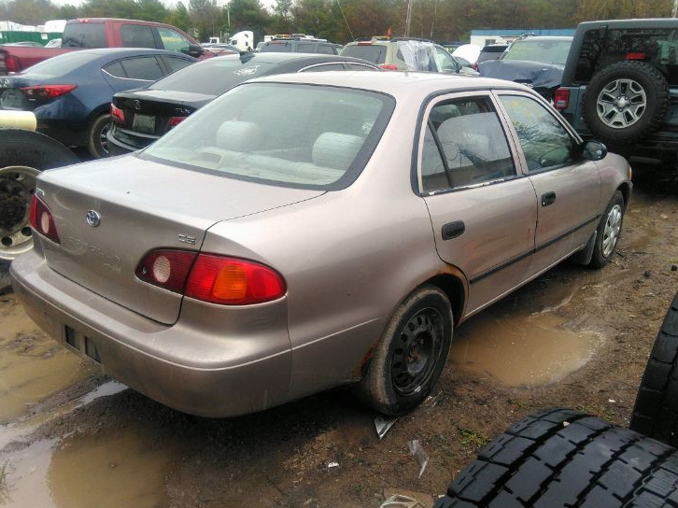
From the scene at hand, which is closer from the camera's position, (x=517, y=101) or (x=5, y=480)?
(x=5, y=480)

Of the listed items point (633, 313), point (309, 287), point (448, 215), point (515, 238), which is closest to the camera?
point (309, 287)

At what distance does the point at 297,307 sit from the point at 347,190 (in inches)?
23.0

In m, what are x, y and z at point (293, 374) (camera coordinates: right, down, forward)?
(-0.18, 0.47, 2.34)

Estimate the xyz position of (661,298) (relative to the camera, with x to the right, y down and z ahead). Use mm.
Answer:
(2513, 346, 4621)

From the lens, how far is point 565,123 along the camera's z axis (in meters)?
4.29

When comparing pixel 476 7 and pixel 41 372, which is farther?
pixel 476 7

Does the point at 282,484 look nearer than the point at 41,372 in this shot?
Yes

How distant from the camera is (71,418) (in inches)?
117

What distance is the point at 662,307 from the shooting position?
446 cm

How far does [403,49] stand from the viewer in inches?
471

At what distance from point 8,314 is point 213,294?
2674 millimetres

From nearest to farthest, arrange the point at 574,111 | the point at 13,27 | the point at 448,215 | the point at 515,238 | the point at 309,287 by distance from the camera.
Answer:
1. the point at 309,287
2. the point at 448,215
3. the point at 515,238
4. the point at 574,111
5. the point at 13,27

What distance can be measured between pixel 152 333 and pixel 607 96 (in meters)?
6.01

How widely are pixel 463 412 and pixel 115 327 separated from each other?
1.76m

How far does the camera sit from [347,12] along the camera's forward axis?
50433mm

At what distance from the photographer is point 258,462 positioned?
2.67m

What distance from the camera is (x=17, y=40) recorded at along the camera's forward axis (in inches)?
1237

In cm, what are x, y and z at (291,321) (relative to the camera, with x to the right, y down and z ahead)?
(-18, 25, 226)

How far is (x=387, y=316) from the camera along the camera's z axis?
2625 mm

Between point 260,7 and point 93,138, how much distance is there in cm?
6241

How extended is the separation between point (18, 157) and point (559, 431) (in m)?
4.00

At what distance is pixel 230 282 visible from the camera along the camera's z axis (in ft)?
7.02
